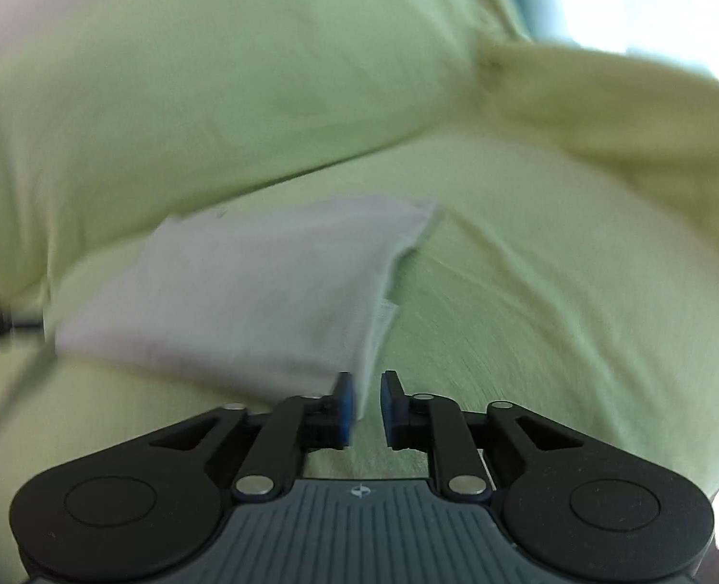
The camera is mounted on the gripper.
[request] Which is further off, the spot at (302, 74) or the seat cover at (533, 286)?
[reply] spot at (302, 74)
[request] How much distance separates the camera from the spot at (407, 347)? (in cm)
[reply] 18.9
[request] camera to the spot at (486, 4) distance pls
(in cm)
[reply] 49.0
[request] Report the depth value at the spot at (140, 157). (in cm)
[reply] 46.9
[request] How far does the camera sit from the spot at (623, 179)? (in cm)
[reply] 29.9
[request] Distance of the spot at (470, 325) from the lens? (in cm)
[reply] 19.2
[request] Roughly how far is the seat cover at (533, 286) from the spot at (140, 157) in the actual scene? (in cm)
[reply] 56.3
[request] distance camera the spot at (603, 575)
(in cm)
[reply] 3.0
